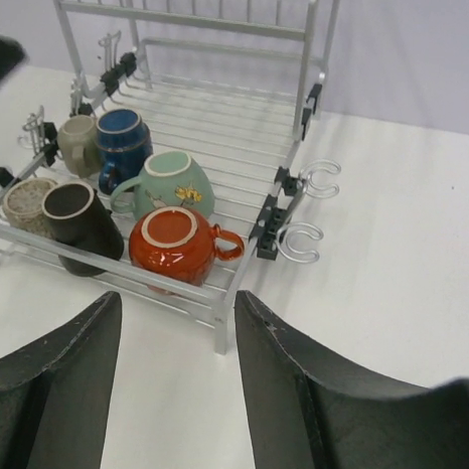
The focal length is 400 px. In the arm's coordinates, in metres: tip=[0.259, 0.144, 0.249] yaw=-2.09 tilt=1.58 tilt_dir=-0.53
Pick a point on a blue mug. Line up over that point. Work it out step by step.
Blue mug: pixel (123, 140)
Where the gripper would land: (203, 454)
Gap right in the picture ≈ -0.071 m
Gap up in the picture ≈ 0.281 m
Picture right, in the arm's axes = (cos(yaw), sin(yaw)) = (cos(-2.09), sin(-2.09)) = (-0.496, -0.868)
Picture up, in the arm's axes = (-sin(yaw), cos(yaw)) = (0.868, -0.496)
Move = gap right · picture right + gap up · picture up = -0.071 · (-0.496, -0.868) + 0.281 · (0.868, -0.496) = (0.279, -0.078) m
Target = tip + move = (0.259, 0.144) + (0.279, -0.078) = (0.538, 0.066) m
Distance to move = √(0.279² + (-0.078)²) = 0.290 m
Lined up to begin with (within 0.02 m)? 0.290 ≥ 0.02, so no
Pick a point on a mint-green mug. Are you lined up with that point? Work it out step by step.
Mint-green mug: pixel (172, 180)
Where the gripper would land: (203, 454)
Gap right in the picture ≈ -0.019 m
Gap up in the picture ≈ 0.229 m
Picture right, in the arm's axes = (cos(yaw), sin(yaw)) = (cos(-2.09), sin(-2.09)) = (-0.496, -0.868)
Picture up, in the arm's axes = (-sin(yaw), cos(yaw)) = (0.868, -0.496)
Move = gap right · picture right + gap up · picture up = -0.019 · (-0.496, -0.868) + 0.229 · (0.868, -0.496) = (0.208, -0.097) m
Target = tip + move = (0.259, 0.144) + (0.208, -0.097) = (0.467, 0.047) m
Distance to move = √(0.208² + (-0.097)²) = 0.230 m
Lined up (within 0.02 m)? 0.230 ≥ 0.02, so no
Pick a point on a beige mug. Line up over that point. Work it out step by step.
Beige mug: pixel (76, 136)
Where the gripper would land: (203, 454)
Gap right in the picture ≈ -0.135 m
Gap up in the picture ≈ 0.323 m
Picture right, in the arm's axes = (cos(yaw), sin(yaw)) = (cos(-2.09), sin(-2.09)) = (-0.496, -0.868)
Picture up, in the arm's axes = (-sin(yaw), cos(yaw)) = (0.868, -0.496)
Move = gap right · picture right + gap up · picture up = -0.135 · (-0.496, -0.868) + 0.323 · (0.868, -0.496) = (0.347, -0.043) m
Target = tip + move = (0.259, 0.144) + (0.347, -0.043) = (0.606, 0.101) m
Distance to move = √(0.347² + (-0.043)²) = 0.350 m
Lined up to begin with (within 0.02 m)? 0.350 ≥ 0.02, so no
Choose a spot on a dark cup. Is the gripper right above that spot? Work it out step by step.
Dark cup: pixel (81, 223)
Where the gripper would land: (203, 454)
Gap right in the picture ≈ -0.099 m
Gap up in the picture ≈ 0.162 m
Picture right, in the arm's axes = (cos(yaw), sin(yaw)) = (cos(-2.09), sin(-2.09)) = (-0.496, -0.868)
Picture up, in the arm's axes = (-sin(yaw), cos(yaw)) = (0.868, -0.496)
Move = gap right · picture right + gap up · picture up = -0.099 · (-0.496, -0.868) + 0.162 · (0.868, -0.496) = (0.190, 0.006) m
Target = tip + move = (0.259, 0.144) + (0.190, 0.006) = (0.449, 0.150) m
Distance to move = √(0.190² + 0.006²) = 0.190 m
Lined up (within 0.02 m)? 0.190 ≥ 0.02, so no
